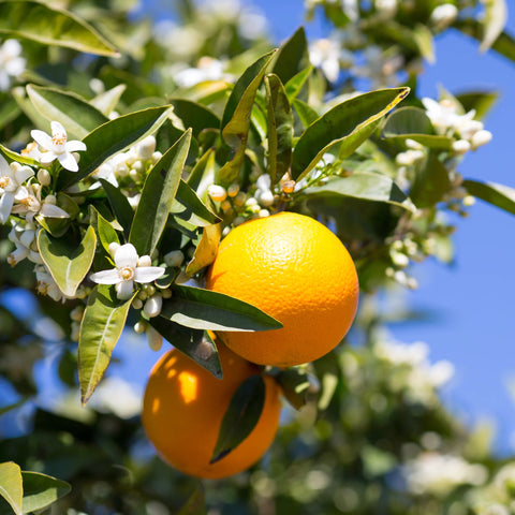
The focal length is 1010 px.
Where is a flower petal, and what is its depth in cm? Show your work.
Position in the image: (148, 274)
Edge pixels: (134, 276), (163, 270)
Span in the image = sqrt((163 - 134)^2 + (276 - 270)^2) = 30 px
True span ≈ 1.5 cm
Distance = focal length * true span / span in the image = 1010 * 1.5 / 30 = 50.5 cm
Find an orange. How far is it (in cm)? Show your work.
Position in the image: (288, 287)
Edge pixels: (258, 219), (318, 357)
Span in the image = sqrt((318 - 258)^2 + (357 - 219)^2) = 150 px
True span ≈ 7.8 cm
Distance = focal length * true span / span in the image = 1010 * 7.8 / 150 = 52.5 cm
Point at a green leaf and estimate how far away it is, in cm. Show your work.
Position in the image: (240, 117)
Edge pixels: (223, 184), (265, 54)
Span in the image = sqrt((265 - 223)^2 + (184 - 54)^2) = 137 px
True span ≈ 7.3 cm
Distance = focal length * true span / span in the image = 1010 * 7.3 / 137 = 53.8 cm
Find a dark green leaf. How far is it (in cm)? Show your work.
Position in the image: (158, 196)
Edge pixels: (137, 252), (189, 129)
Span in the image = sqrt((189 - 137)^2 + (252 - 129)^2) = 134 px
True span ≈ 6.9 cm
Distance = focal length * true span / span in the image = 1010 * 6.9 / 134 = 52.0 cm
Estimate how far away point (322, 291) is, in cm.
51.7
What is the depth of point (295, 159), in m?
0.564
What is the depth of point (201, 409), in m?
0.570
